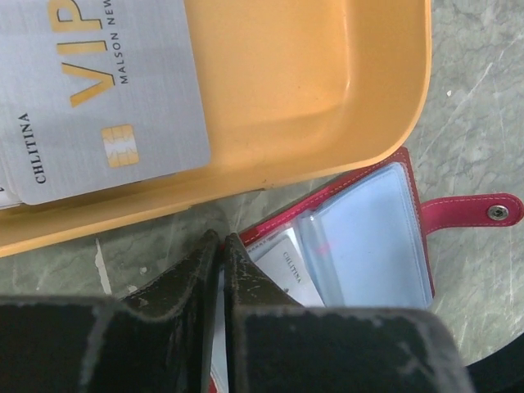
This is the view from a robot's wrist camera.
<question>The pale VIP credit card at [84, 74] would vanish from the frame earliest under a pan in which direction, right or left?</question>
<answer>right</answer>
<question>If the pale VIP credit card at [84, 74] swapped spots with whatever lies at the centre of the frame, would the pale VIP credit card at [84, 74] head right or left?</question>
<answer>right</answer>
